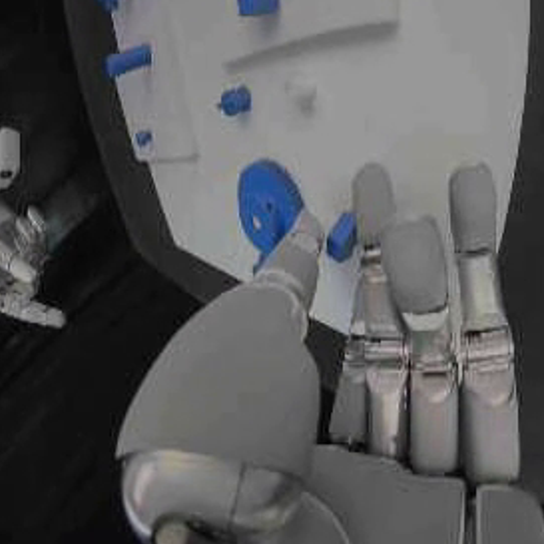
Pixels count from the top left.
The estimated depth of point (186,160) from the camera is 27.1 centimeters.
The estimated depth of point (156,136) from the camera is 26.9 centimeters.
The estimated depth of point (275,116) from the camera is 16.8 centimeters.
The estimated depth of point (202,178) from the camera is 26.6 centimeters.
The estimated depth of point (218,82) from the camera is 18.9 centimeters.
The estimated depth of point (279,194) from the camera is 17.8 centimeters.
